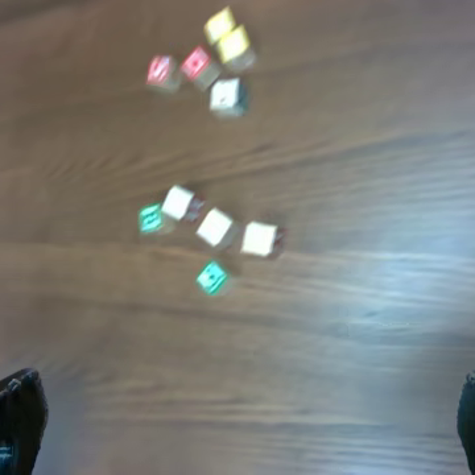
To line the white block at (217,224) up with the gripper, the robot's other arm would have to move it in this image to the right.
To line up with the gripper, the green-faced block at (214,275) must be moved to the right in this image.
